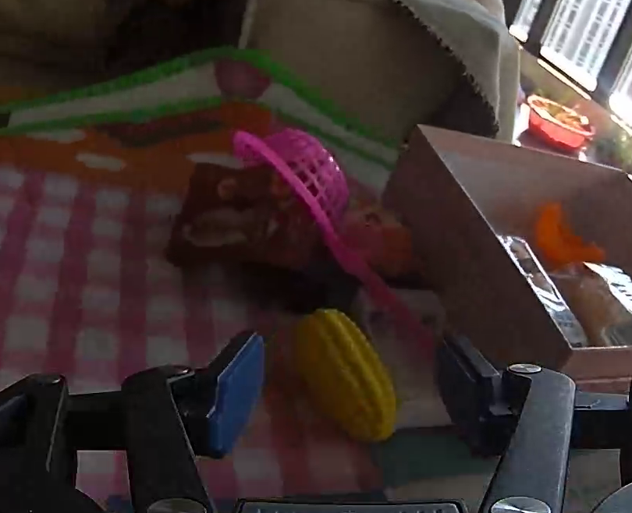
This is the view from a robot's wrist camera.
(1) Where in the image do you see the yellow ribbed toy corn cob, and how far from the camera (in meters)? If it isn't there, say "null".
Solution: (346, 374), 0.236 m
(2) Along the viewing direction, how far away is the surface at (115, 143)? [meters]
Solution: 0.363 m
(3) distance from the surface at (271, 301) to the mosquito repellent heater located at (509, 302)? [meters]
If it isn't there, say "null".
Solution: null
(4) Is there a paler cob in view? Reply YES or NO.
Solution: NO
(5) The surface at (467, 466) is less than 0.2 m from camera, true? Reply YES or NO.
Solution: NO
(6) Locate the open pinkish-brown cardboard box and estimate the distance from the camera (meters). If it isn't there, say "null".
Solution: (471, 265), 0.284 m
